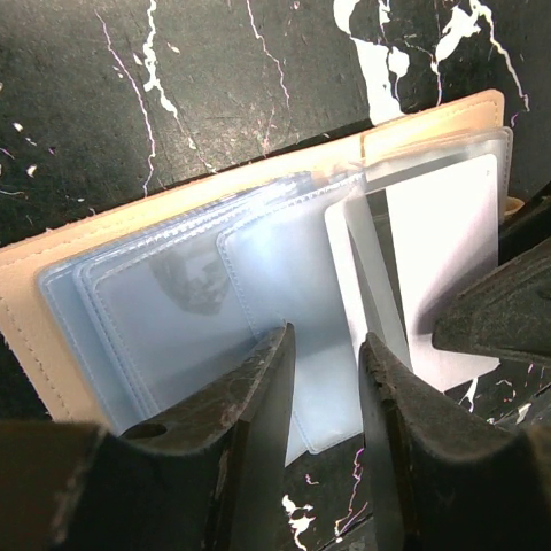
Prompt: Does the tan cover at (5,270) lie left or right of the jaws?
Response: My answer: left.

